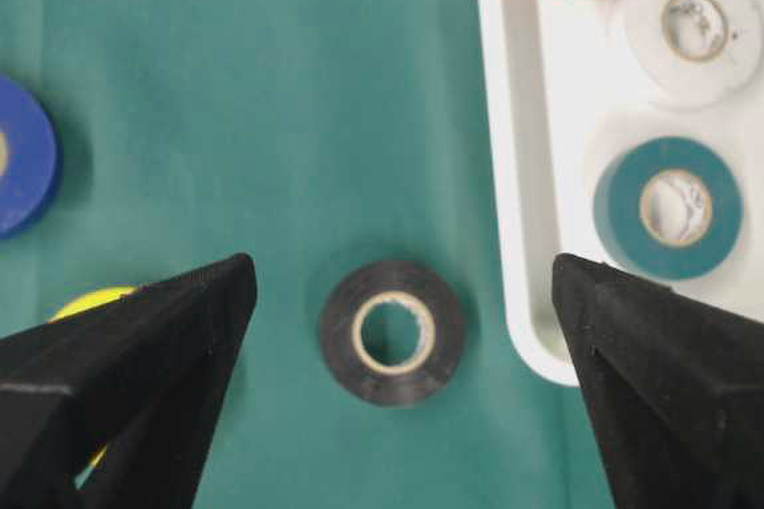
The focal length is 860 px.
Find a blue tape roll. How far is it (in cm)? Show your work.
Location: (635, 249)
Edge pixels: (594, 207), (742, 207)
Size in pixels = 742 − 594 = 148 px
Physical size ≈ 7.3 cm
Distance = focal length × physical size / size in pixels = 860 × 7.3 / 148 = 42.4 cm
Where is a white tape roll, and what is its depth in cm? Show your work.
Location: (686, 23)
Edge pixels: (611, 46), (758, 16)
Size in pixels = √((758 − 611)² + (46 − 16)²) = 150 px
Physical size ≈ 7.7 cm
Distance = focal length × physical size / size in pixels = 860 × 7.7 / 150 = 44.1 cm
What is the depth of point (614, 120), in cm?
43.2
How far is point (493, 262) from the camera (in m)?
0.413
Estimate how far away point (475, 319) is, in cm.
40.8
